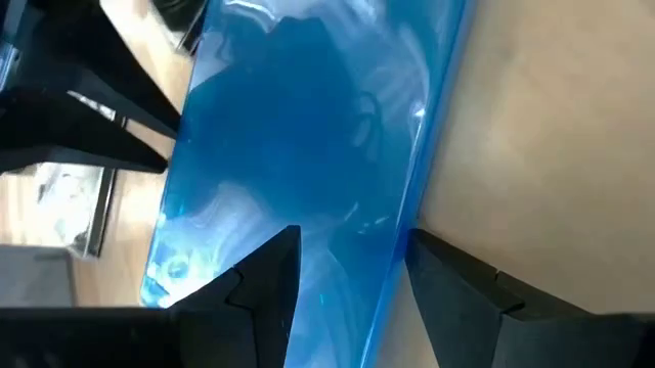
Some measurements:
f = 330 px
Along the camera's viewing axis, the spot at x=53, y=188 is 0.298 m out.
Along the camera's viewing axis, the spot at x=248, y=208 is 0.141 m out.
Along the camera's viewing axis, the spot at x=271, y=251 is 0.085 m out.
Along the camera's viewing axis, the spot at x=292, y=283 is 0.090 m out.
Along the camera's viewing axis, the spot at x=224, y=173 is 0.149 m out.
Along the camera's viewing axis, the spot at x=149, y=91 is 0.152 m out.
